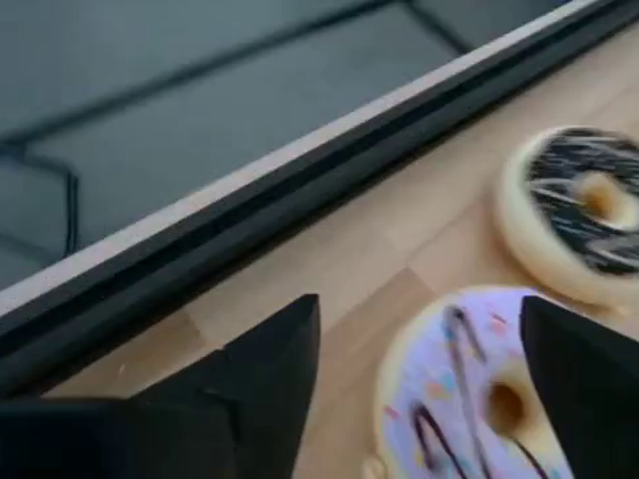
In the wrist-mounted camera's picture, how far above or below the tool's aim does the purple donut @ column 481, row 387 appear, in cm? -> Down 2.4 cm.
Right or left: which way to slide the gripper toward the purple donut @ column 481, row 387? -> Right.
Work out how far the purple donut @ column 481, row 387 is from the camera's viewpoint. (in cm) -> 12.1 cm.
